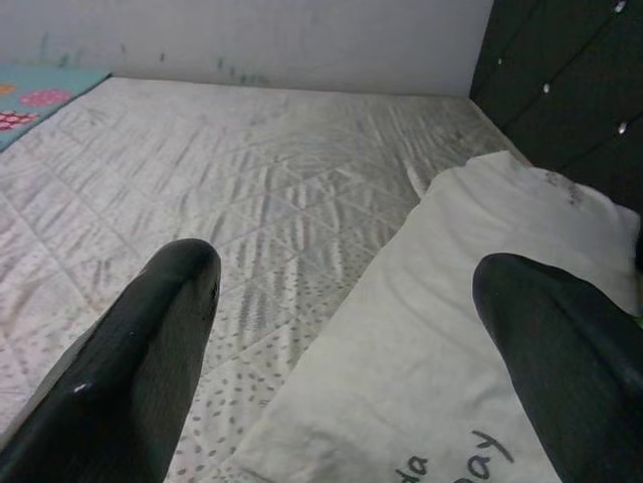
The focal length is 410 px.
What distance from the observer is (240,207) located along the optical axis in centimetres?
75.0

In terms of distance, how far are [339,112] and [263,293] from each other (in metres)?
0.73

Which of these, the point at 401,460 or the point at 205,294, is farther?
the point at 401,460

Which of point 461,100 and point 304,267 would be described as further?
point 461,100

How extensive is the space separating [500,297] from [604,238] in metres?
0.52

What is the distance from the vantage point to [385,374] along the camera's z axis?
0.36 meters

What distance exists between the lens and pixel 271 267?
0.63 m

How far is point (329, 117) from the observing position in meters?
1.13

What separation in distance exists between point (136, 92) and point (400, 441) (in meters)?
1.20

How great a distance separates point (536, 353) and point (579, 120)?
3.022 feet

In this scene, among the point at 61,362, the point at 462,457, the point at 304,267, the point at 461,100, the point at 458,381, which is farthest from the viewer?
the point at 461,100

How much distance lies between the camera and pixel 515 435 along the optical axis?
1.012 ft

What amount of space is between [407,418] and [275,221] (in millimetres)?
456

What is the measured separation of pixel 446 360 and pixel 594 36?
78.0 centimetres

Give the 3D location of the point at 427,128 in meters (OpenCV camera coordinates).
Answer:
(0.270, -0.301, 1.103)

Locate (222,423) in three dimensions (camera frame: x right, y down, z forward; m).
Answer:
(-0.108, 0.190, 0.430)

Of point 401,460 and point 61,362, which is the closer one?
point 61,362

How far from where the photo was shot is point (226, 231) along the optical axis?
2.260 ft

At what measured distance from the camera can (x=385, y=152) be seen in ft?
3.21

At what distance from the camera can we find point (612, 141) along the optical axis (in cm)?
74.5

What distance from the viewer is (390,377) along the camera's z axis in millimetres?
353

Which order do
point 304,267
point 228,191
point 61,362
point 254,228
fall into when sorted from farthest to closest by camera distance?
point 228,191, point 254,228, point 304,267, point 61,362

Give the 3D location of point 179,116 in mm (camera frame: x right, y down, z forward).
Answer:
(-380, -322, 1063)
